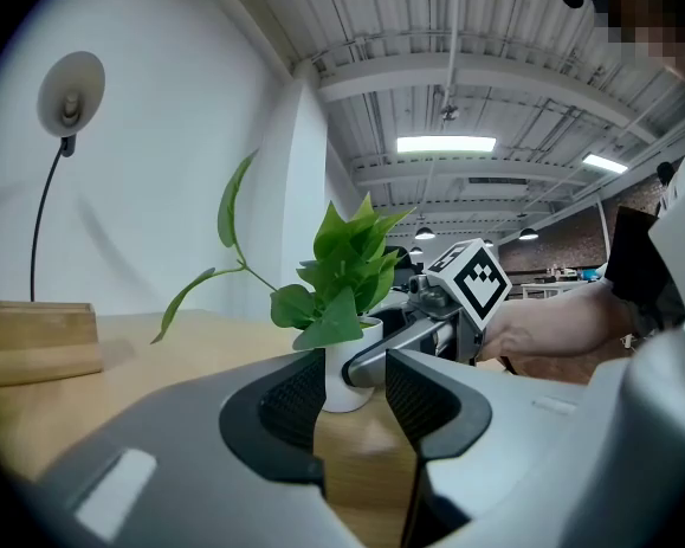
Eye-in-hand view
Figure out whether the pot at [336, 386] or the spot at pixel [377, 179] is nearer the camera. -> The pot at [336, 386] is the nearer one.
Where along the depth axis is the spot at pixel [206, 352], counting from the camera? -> Around 276 mm.
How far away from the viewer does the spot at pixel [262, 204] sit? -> Close to 960 mm.
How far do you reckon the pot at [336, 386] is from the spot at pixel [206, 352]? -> Estimated: 284 mm.
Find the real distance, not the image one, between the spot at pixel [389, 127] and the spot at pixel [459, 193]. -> It comes to 2406 mm.
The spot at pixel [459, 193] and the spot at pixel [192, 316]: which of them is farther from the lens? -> The farther one is the spot at pixel [459, 193].
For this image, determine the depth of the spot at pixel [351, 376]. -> Maybe 134 mm.
